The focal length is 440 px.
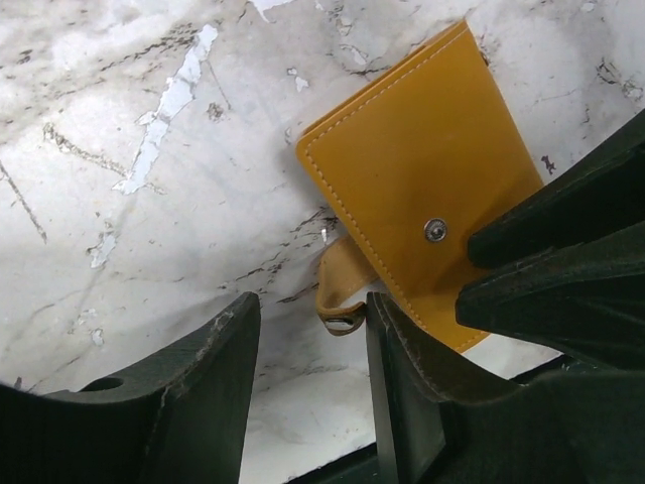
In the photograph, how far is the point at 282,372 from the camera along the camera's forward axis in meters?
0.169

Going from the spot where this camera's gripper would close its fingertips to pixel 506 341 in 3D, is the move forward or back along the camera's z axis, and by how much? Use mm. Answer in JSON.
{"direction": "forward", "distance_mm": 47}

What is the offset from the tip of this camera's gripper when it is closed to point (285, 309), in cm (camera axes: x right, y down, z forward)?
(-1.1, 0.5, 1.5)

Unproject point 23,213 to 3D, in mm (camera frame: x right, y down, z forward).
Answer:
(-92, -9, 136)

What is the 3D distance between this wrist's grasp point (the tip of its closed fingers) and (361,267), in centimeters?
2.4

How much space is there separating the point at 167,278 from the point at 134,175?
0.036m

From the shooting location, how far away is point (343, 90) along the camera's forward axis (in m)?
0.155

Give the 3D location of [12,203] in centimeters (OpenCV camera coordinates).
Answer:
(-9.4, -1.2, 13.5)

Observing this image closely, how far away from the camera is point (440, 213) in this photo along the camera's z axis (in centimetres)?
15.3

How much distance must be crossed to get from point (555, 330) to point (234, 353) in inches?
3.59

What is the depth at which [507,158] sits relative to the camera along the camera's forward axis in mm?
157

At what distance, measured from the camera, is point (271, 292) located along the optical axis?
6.37 inches

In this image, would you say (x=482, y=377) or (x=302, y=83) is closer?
(x=482, y=377)

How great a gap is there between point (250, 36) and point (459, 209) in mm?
92

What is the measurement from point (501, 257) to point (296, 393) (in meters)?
0.093

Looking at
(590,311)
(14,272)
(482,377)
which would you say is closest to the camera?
(482,377)

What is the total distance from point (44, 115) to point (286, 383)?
12.2 centimetres

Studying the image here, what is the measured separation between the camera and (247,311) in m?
0.131

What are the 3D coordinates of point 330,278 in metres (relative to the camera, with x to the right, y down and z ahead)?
(0.003, 0.013, 0.157)

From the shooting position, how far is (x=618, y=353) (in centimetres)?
11.8

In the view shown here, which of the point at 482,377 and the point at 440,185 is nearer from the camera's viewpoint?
the point at 482,377

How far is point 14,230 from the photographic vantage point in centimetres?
13.6

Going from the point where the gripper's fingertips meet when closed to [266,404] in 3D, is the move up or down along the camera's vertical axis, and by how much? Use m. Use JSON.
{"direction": "down", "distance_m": 0.043}

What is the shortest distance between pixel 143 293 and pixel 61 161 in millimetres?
49

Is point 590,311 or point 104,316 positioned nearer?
point 590,311

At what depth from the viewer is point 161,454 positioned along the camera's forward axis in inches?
2.58

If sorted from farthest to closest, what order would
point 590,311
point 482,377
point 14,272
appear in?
point 14,272
point 590,311
point 482,377
